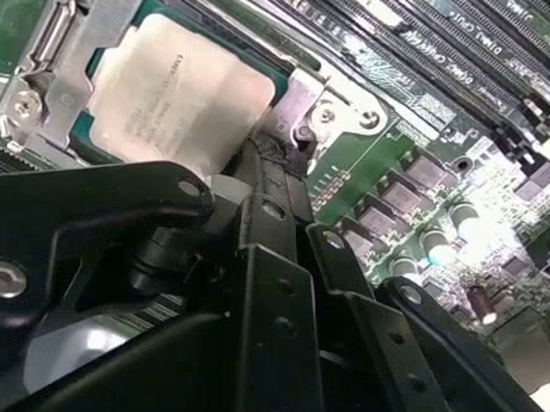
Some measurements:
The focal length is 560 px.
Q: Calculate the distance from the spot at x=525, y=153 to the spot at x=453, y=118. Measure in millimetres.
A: Approx. 21 millimetres
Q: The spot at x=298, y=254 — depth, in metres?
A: Approx. 0.121 metres
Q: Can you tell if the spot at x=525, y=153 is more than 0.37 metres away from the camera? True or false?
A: False
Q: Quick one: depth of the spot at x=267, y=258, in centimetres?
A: Approx. 9.6 centimetres
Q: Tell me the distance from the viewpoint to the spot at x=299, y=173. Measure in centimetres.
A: Approx. 15.5 centimetres
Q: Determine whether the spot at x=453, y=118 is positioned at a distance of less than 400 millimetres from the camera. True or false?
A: True
